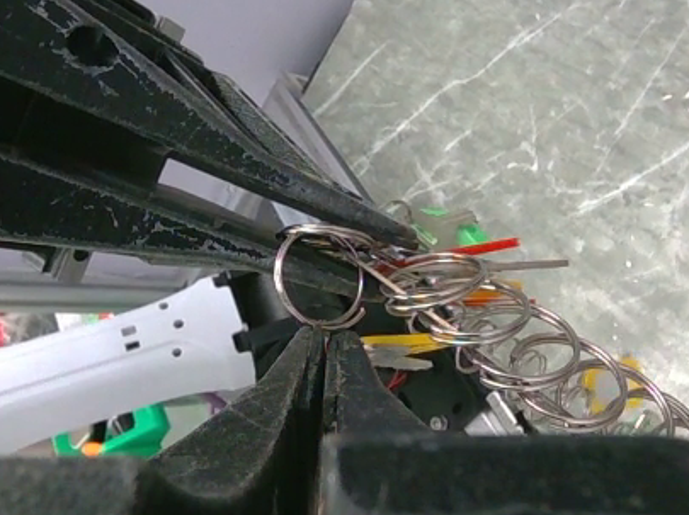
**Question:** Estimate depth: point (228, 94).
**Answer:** 18.8 centimeters

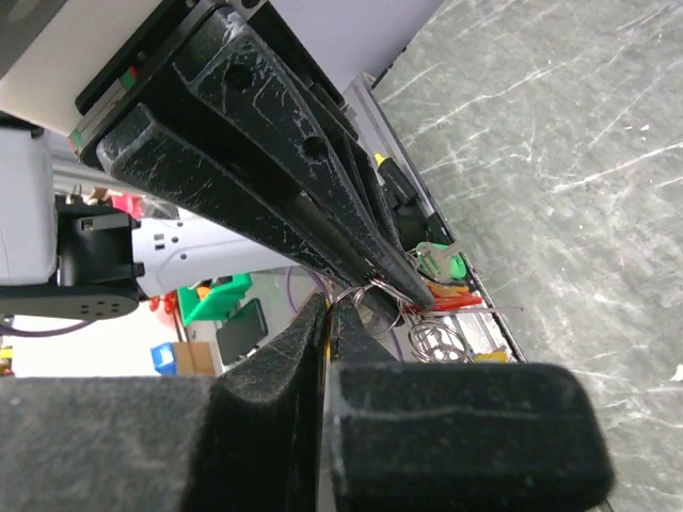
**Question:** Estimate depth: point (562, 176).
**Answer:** 42.5 centimeters

